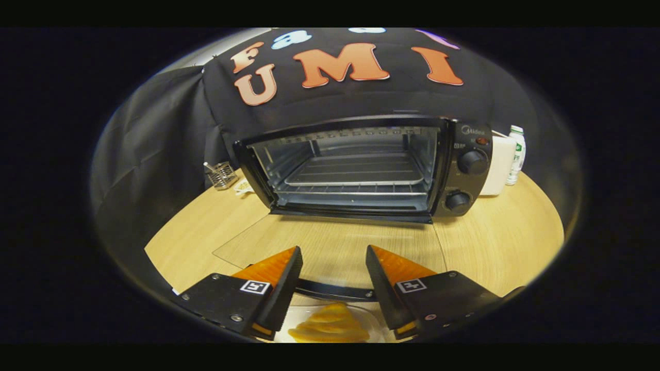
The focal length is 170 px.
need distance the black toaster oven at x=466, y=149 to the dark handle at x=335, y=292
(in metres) 0.234 metres
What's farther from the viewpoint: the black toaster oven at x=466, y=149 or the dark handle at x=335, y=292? The dark handle
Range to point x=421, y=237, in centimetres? 22.9 centimetres
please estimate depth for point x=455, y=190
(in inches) 6.6 inches
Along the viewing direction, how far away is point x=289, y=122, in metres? 0.737 metres
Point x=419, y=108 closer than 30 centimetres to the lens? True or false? False
